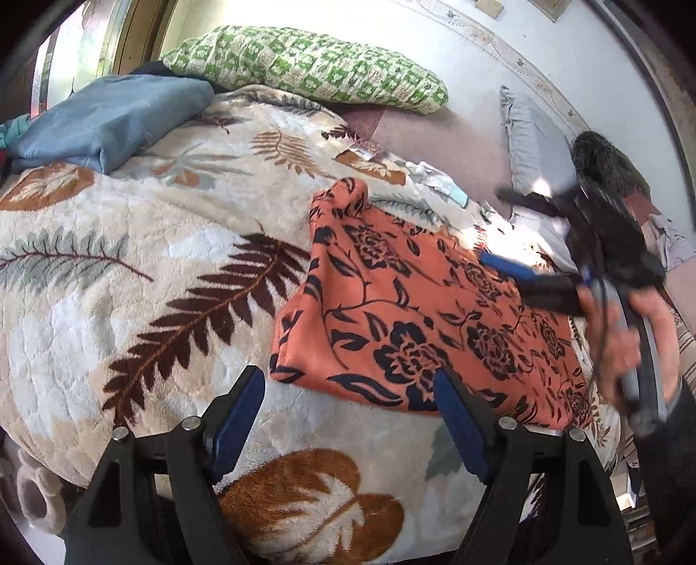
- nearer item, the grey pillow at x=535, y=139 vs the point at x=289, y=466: point at x=289, y=466
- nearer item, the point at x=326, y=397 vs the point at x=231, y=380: point at x=231, y=380
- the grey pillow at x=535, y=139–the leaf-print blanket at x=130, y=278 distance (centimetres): 93.1
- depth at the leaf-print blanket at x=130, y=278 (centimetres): 14.3
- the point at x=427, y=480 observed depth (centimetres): 15.6
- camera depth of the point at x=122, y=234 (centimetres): 15.6
